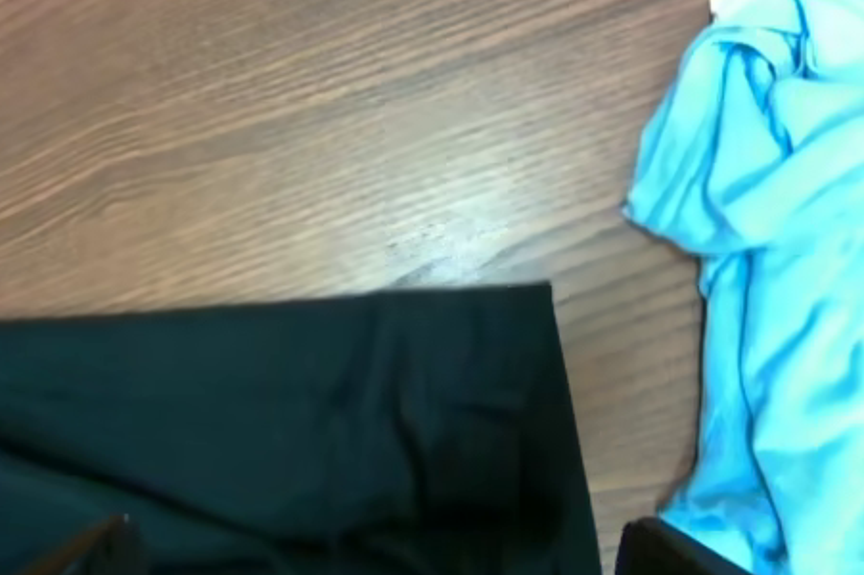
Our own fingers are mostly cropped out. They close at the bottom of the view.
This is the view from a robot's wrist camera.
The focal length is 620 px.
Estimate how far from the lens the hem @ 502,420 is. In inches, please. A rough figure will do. About 11 inches.
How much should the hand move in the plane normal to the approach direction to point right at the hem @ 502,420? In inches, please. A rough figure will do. Right 2 inches / down 4 inches.
